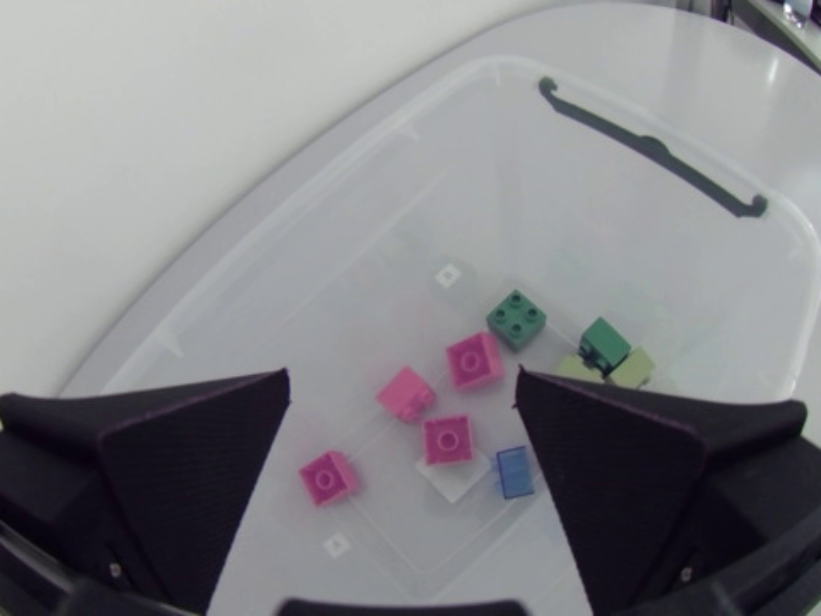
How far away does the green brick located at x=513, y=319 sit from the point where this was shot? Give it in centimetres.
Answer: Approximately 26.4cm.
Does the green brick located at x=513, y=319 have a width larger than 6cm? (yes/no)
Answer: No
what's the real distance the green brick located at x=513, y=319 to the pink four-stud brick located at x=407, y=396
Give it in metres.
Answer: Close to 0.091m.
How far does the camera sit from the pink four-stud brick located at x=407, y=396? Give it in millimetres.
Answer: 250mm, roughly.
